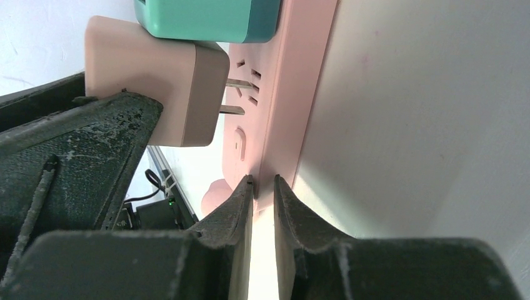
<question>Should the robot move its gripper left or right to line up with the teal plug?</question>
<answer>left</answer>
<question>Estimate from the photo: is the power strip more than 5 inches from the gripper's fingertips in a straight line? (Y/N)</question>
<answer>N</answer>
